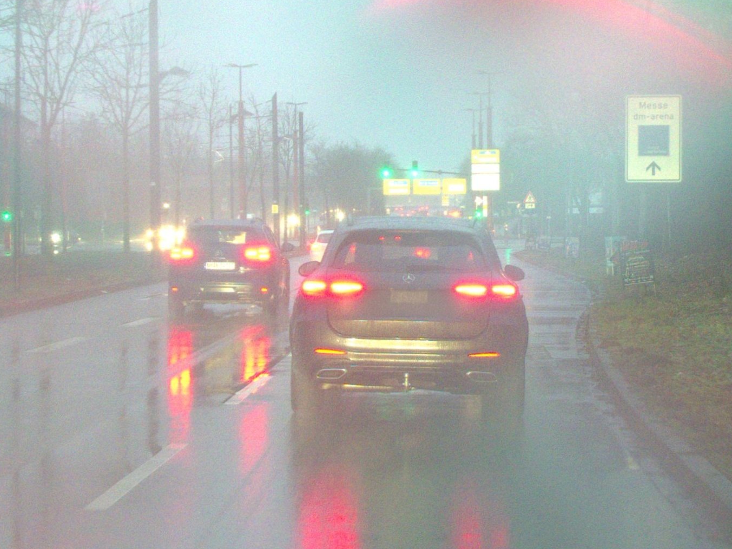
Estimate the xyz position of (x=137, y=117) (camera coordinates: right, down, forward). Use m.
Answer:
(-6.35, -4.35, 51.66)

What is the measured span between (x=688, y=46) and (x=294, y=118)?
23.4 m

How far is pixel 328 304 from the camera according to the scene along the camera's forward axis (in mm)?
13747

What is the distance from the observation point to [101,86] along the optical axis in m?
50.4

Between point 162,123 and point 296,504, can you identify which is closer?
point 296,504

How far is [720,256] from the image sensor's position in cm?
3589

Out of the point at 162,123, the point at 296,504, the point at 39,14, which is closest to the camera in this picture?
the point at 296,504

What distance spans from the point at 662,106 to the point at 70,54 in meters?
13.4

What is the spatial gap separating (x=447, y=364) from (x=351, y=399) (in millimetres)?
753

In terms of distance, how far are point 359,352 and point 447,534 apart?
4.83ft

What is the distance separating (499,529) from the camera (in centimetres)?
1356

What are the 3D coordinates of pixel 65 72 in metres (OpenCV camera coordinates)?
(-6.71, -4.47, 41.48)

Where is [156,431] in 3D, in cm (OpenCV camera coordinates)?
(-153, 113, 1357)

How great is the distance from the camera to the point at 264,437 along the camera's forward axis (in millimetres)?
13715

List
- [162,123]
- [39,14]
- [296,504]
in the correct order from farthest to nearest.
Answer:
[162,123] → [39,14] → [296,504]

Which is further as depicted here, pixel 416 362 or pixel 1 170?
pixel 1 170

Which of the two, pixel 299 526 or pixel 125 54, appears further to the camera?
pixel 125 54

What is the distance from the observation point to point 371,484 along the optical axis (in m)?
13.6

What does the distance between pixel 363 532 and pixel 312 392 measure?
1080 millimetres

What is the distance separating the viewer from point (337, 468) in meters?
13.7

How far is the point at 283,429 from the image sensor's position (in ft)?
44.7

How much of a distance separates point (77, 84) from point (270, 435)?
28.7 metres

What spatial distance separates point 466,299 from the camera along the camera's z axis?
13656 mm
